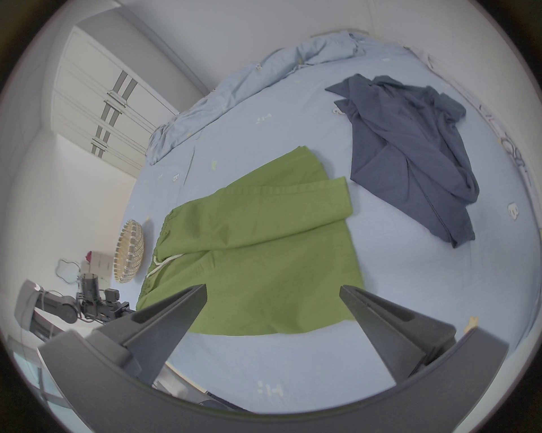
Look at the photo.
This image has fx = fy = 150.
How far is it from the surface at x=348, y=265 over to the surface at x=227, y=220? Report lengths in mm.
Roughly 216 mm in a straight line.

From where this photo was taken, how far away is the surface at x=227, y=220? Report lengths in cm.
About 27.1 cm from the camera.

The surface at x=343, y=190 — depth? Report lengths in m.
Roughly 0.205 m.

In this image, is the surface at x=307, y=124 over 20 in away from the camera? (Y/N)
N.

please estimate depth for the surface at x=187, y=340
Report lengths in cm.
Roughly 24.4 cm from the viewpoint.

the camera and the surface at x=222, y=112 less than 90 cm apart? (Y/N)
Y.

